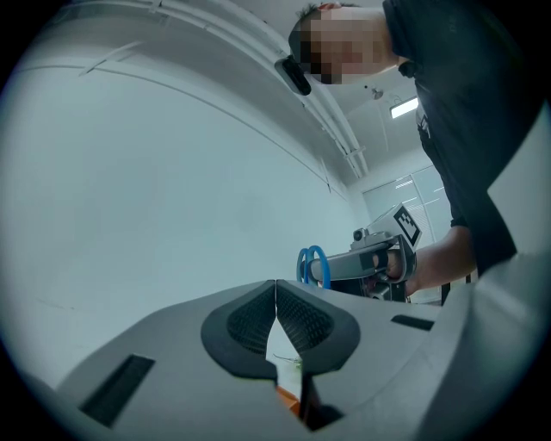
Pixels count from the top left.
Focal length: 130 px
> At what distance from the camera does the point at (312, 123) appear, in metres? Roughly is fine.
approximately 1.96 metres
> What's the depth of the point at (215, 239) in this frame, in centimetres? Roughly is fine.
approximately 45 centimetres
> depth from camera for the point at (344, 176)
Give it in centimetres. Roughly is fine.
approximately 257 centimetres
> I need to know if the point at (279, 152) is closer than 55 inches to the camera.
yes
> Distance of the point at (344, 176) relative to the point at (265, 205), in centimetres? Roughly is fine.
approximately 259 centimetres
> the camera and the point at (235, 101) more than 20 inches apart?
yes
